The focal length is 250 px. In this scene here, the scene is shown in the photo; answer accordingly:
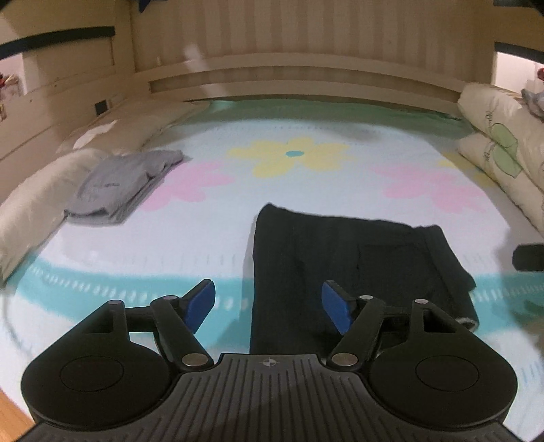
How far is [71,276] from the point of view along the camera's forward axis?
0.33 meters

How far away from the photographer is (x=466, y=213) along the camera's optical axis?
1.446ft

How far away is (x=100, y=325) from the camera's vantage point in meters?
0.08

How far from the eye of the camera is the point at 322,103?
1083 millimetres

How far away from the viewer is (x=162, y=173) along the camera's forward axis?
1.914 ft

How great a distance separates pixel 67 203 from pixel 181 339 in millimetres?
582

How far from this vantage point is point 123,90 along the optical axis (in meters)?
0.95

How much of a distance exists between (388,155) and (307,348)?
62.4 centimetres

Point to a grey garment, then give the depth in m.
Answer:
[119, 185], 0.497 m

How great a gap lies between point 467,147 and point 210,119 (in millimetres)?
982

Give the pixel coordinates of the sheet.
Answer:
(203, 238)

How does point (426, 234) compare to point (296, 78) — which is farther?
point (296, 78)

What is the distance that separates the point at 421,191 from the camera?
505mm

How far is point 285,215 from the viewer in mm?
401

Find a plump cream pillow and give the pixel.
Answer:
[30, 207]

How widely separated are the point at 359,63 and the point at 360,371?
4.208 ft

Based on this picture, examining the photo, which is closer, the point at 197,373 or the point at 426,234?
the point at 197,373

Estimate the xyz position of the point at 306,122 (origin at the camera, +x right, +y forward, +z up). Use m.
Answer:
(0.137, 0.887, 0.398)

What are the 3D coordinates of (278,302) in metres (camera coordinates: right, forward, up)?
(0.010, 0.264, -0.075)

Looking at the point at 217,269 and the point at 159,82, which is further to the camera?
the point at 159,82

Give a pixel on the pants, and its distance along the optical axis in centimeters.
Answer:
(353, 268), 31.8 centimeters
